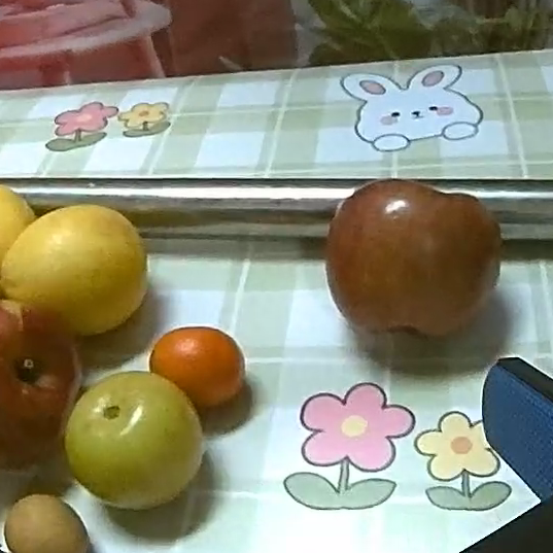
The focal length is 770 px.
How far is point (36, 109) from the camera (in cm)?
50.3
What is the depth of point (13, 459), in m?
0.258
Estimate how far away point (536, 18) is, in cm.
63.5
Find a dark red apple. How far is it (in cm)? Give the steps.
Position in the image: (413, 256)
Opposite edges: (326, 252), (498, 265)
Size in pixels = √((498 − 326)² + (265 − 252)²) = 172 px
Actual size ≈ 6.4 cm
Distance from the camera = focal length × actual size / size in pixels = 770 × 6.4 / 172 = 28.7 cm
